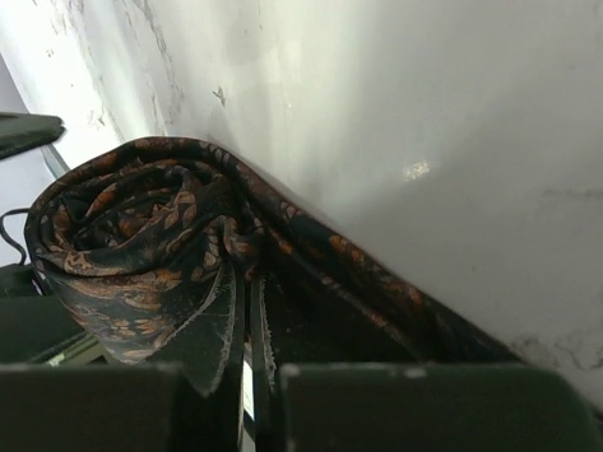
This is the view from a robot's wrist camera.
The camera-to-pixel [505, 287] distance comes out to 7.8 cm.
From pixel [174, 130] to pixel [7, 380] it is 14.5 cm.
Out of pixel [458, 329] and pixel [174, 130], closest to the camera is pixel [458, 329].
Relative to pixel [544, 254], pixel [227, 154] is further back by 6.8 cm.
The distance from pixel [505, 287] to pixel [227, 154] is 8.3 cm.
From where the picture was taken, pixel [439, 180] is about 7.8 cm away.
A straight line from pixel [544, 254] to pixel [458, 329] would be 2.5 cm long.
